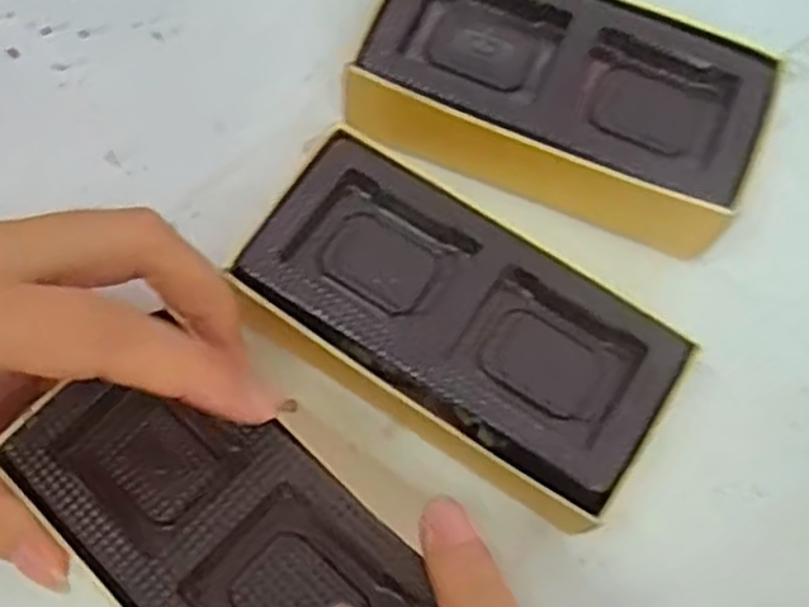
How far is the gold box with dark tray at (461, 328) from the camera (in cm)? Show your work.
Edge pixels: (272, 208), (645, 445)
Real size ≈ 12.0 cm
Size in pixels = √((645 − 272)² + (445 − 208)²) = 442 px
Focal length ≈ 870 px
Depth = focal length × real size / size in pixels = 870 × 12.0 / 442 = 23.6 cm
